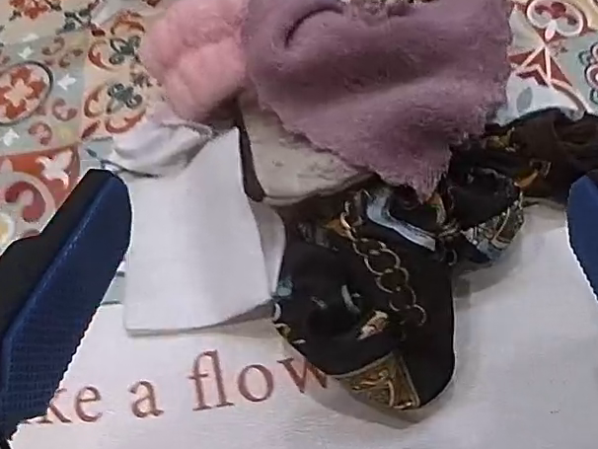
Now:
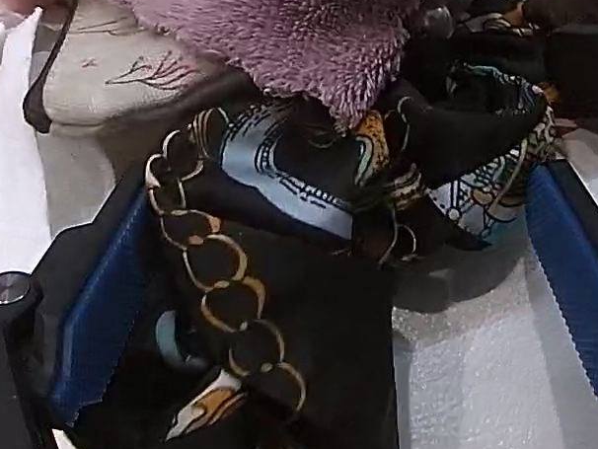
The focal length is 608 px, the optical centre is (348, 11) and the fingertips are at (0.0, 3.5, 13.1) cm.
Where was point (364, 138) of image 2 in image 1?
[436, 205]
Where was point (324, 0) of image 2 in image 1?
[414, 138]
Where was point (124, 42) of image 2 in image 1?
[299, 153]
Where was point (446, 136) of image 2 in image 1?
[470, 205]
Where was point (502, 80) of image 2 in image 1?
[498, 177]
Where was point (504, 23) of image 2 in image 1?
[500, 143]
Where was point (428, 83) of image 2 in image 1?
[458, 177]
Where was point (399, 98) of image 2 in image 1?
[448, 186]
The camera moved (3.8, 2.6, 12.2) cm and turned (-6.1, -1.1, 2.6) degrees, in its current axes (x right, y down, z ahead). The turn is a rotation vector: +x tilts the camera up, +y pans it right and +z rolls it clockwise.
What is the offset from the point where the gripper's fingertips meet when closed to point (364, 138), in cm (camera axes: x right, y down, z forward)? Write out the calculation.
In image 1: (436, 205)
Lens distortion: too large to triangulate
Estimated depth ≈ 11.1 cm
Right of the camera = (x − centre x) × depth / focal length = (364 − 348) × 11.1 / 608 = 0.3 cm
Down from the camera = (y − centre y) × depth / focal length = (138 − 11) × 11.1 / 608 = 2.3 cm
From the fingertips = (right, down, depth) − fingertips = (0.3, 2.3, 11.1) − (0.0, 3.5, 13.1) = (0.3, -1.2, -2.0) cm
Between the fingers? maybe
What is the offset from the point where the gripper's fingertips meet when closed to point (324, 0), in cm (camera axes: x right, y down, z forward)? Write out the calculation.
In image 1: (414, 138)
Lens distortion: small
Without the rotation = (414, 138) rotated by (6.1, 1.1, -2.6) degrees = (429, 69)
Disparity in x = 429 − 324 = 105 px
Pixels from centre = 429 − 348 = 81 px
Depth = (focal length × move right − pixels from centre × move ahead) / disparity = (608 × 3.8 − 81 × 12.2) / 105 = (2310.4 − 988.2) / 105 = 1322.2 / 105 = 12.6 cm
Right of the camera = (x − centre x) × depth / focal length = (324 − 348) × 12.6 / 608 = -0.5 cm
Down from the camera = (y − centre y) × depth / focal length = (0 − 11) × 12.6 / 608 = -0.2 cm
From the fingertips = (right, down, depth) − fingertips = (-0.5, -0.2, 12.6) − (0.0, 3.5, 13.1) = (-0.5, -3.7, -0.5) cm
Between the fingers? no
